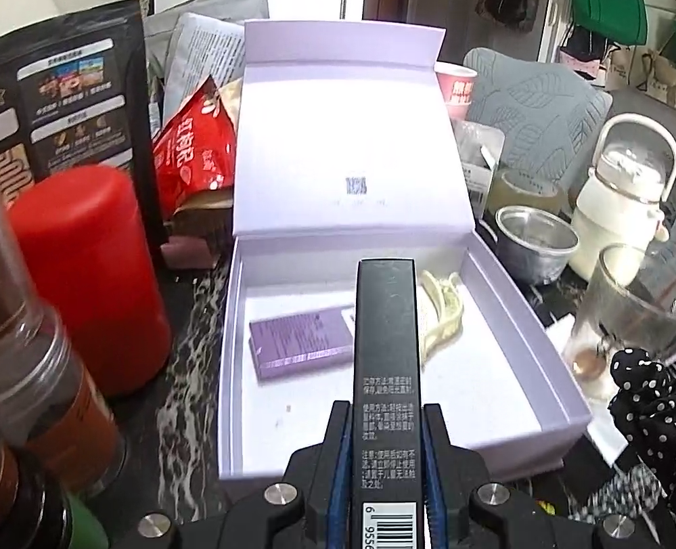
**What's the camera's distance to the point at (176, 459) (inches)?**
About 9.7 inches.

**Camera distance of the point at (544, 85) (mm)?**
About 697 millimetres.

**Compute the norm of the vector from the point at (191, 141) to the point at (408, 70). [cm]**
About 25.7 centimetres.

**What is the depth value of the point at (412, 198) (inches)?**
About 15.1 inches.

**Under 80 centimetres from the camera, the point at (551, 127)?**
Yes.

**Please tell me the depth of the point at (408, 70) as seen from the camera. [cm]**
About 44.5 centimetres.

